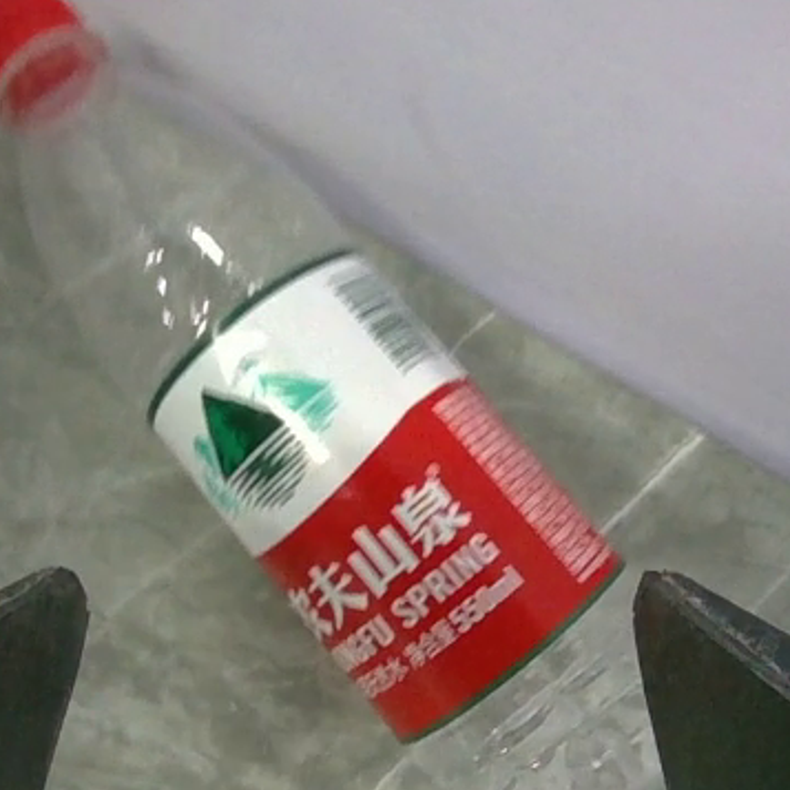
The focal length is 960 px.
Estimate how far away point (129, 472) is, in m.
0.24
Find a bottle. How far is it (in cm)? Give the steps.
Location: (452, 578)
Opposite edges: (201, 492), (413, 314)
Size in pixels = √((413 - 201)² + (492 - 314)²) = 277 px
Physical size ≈ 5.9 cm
Depth = focal length × physical size / size in pixels = 960 × 5.9 / 277 = 20.4 cm
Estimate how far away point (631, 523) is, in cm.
26.5
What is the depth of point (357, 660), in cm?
19.9
